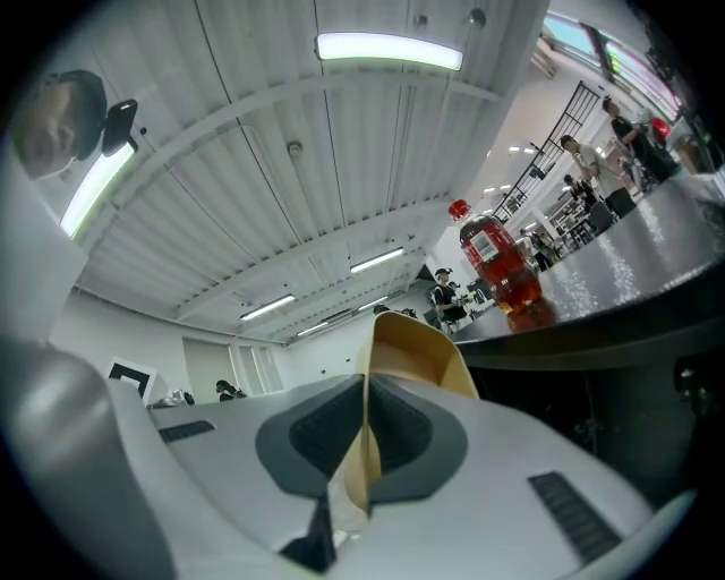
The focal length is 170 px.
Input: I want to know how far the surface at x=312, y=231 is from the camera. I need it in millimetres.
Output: 2327 mm
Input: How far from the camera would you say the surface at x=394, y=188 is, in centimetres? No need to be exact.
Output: 226 cm
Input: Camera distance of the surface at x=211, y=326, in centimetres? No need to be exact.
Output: 306 cm
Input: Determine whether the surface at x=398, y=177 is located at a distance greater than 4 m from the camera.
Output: no
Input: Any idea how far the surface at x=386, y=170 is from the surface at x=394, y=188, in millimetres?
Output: 373 mm
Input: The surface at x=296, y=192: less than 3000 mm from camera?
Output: yes
